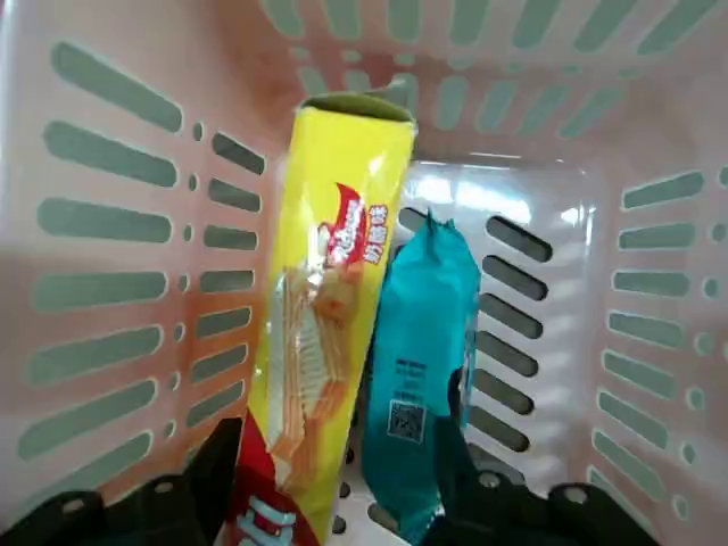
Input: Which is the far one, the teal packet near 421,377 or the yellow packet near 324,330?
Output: The teal packet.
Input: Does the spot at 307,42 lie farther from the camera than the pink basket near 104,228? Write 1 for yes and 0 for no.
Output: 1
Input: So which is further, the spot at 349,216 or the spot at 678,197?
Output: The spot at 678,197.
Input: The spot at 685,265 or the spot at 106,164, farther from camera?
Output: The spot at 685,265.
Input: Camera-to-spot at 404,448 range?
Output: 16.4 cm.
